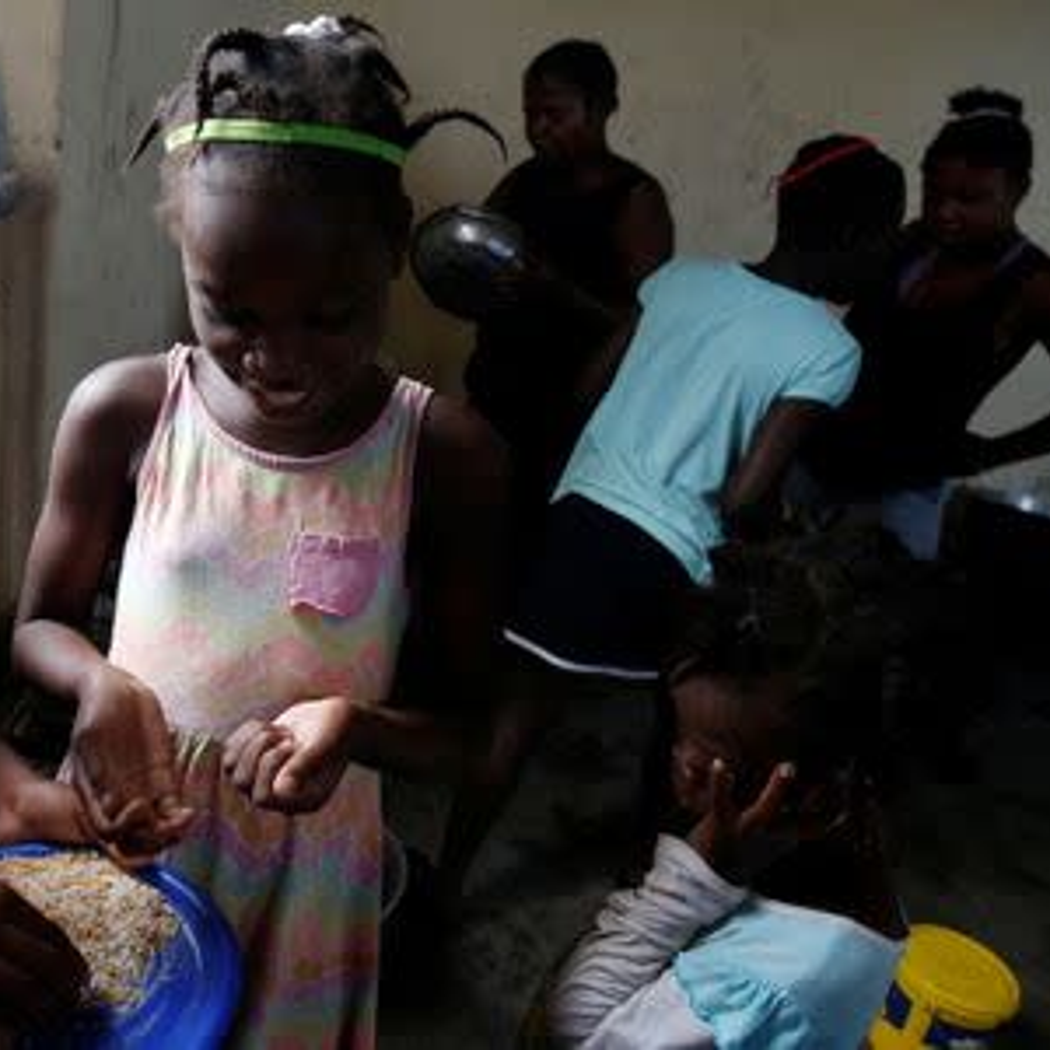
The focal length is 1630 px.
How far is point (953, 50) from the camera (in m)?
2.637
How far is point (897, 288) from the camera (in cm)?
196.5
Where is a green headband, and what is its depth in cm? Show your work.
Position in the image: (285, 138)
Edges: (173, 131), (404, 152)
Size in pixels = √((404 - 173)² + (152 - 131)²) = 232 px
Physical size ≈ 14.5 cm
Depth = focal length · physical size / size in pixels = 1630 · 14.5 / 232 = 101.9 cm
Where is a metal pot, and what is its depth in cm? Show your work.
Position in the image: (488, 267)
Edges: (414, 239), (617, 316)
Size in pixels = √((617 - 414)² + (316 - 239)²) = 217 px
Physical size ≈ 25.5 cm
Depth = focal length · physical size / size in pixels = 1630 · 25.5 / 217 = 191.5 cm
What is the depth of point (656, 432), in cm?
176.0
